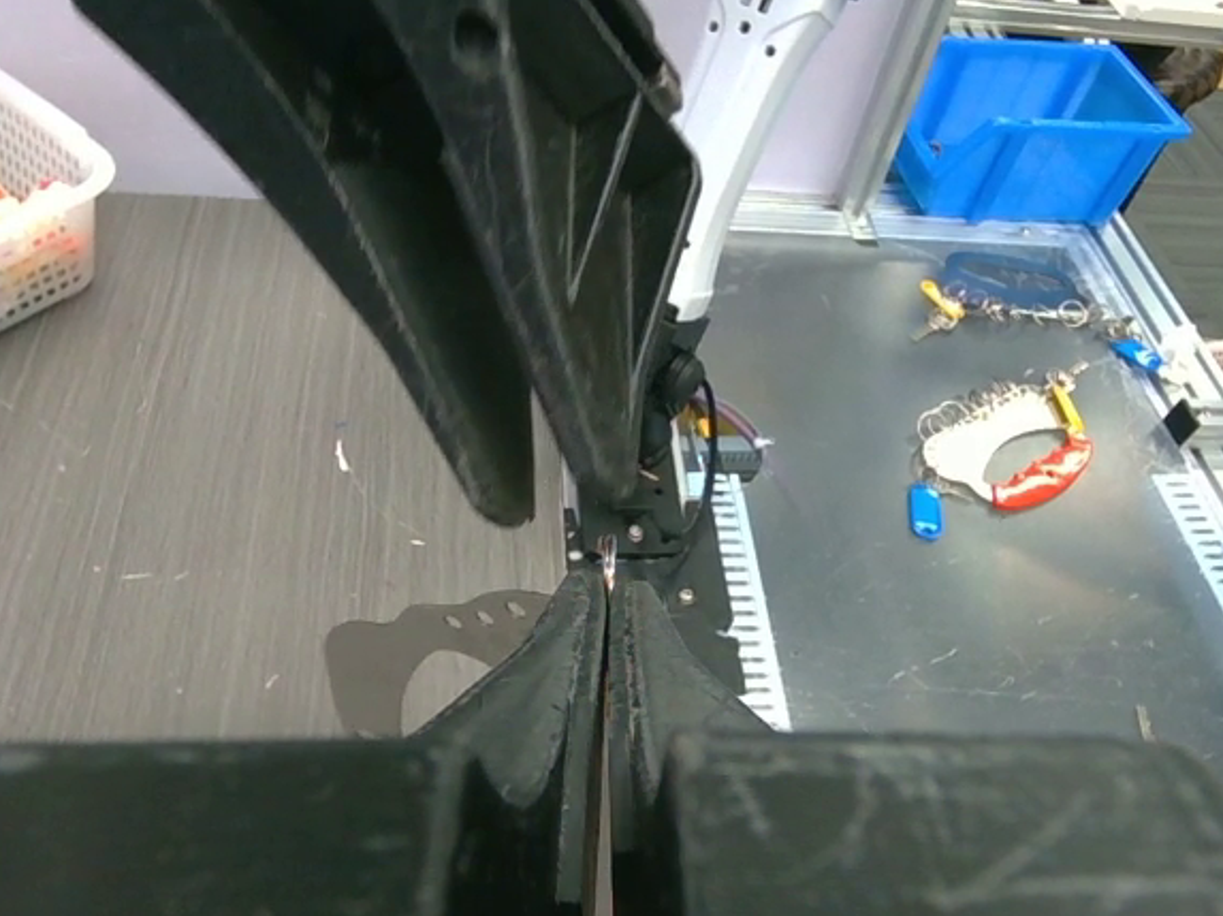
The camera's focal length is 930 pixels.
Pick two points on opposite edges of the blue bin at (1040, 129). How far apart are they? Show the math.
True size: about 18.1 cm
Opposite edges: (1039, 221), (1046, 42)
Apparent size = sqrt((1046 - 1039)^2 + (221 - 42)^2) = 179 px
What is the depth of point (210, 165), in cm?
78.9
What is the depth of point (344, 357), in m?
0.694
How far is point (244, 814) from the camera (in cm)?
3.3
